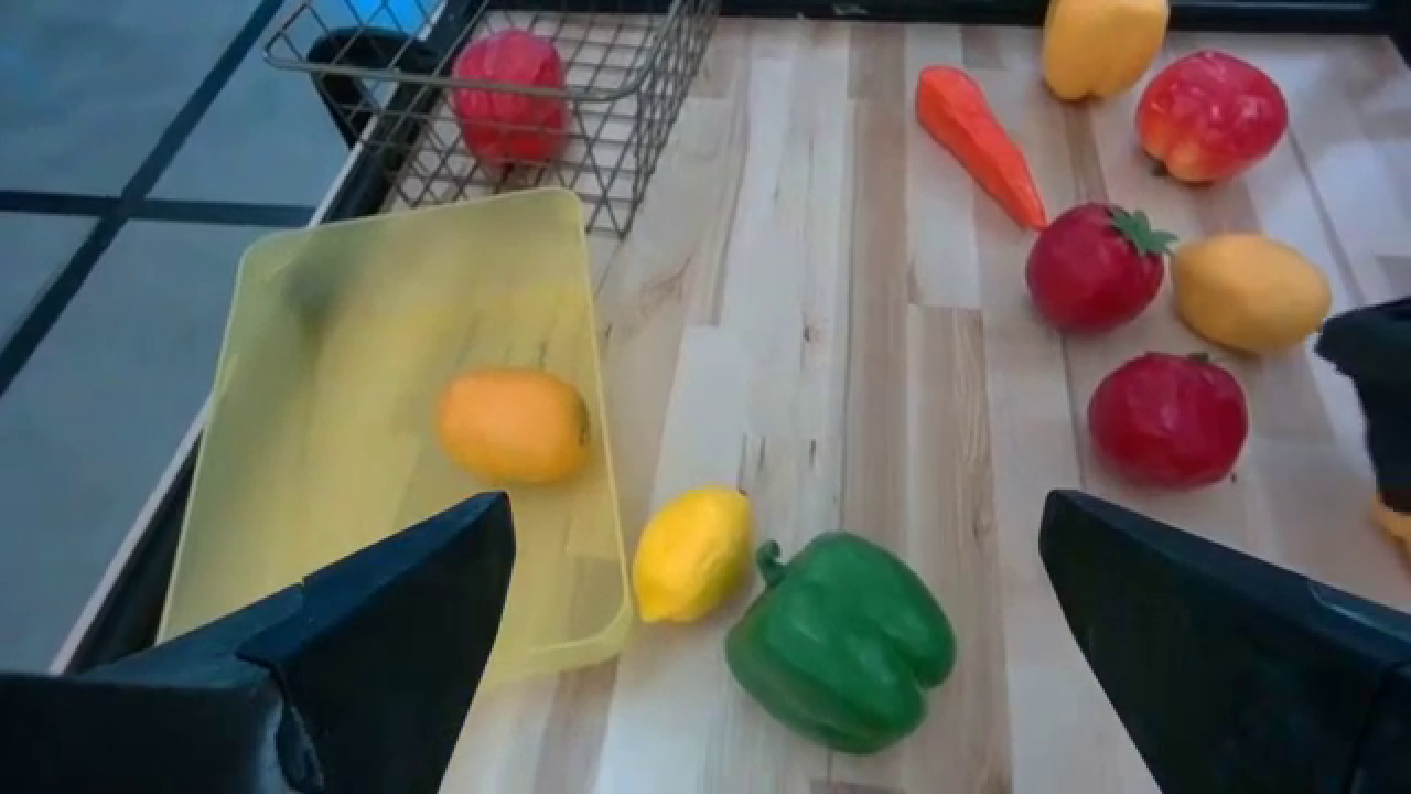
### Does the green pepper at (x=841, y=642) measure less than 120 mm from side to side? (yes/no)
Yes

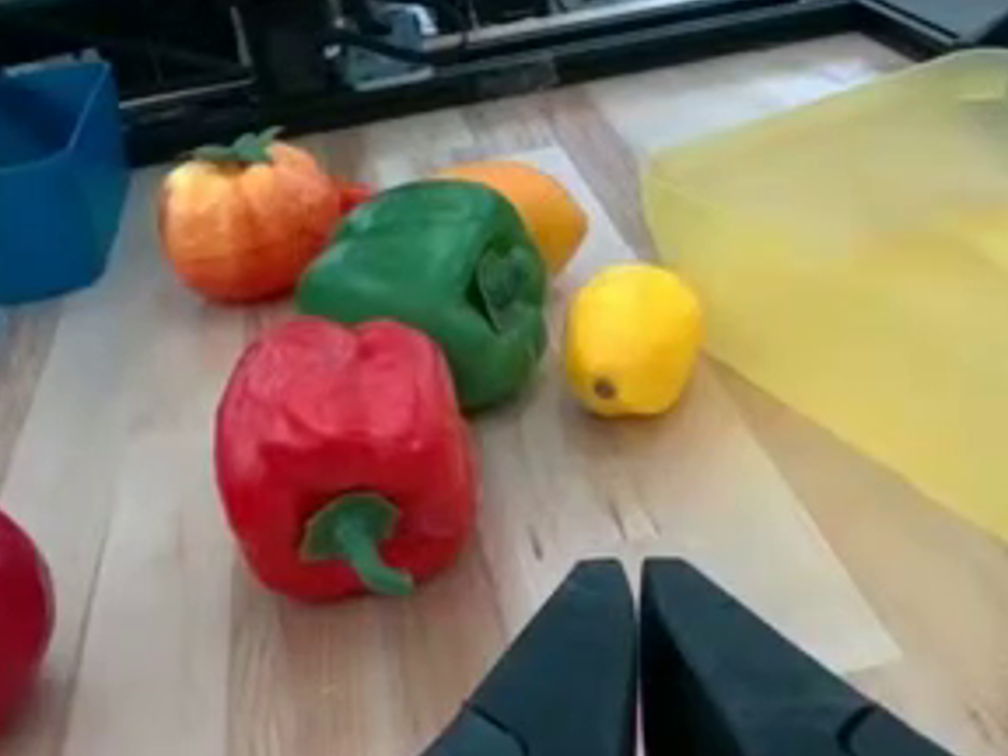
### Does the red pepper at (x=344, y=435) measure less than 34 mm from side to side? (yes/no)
No

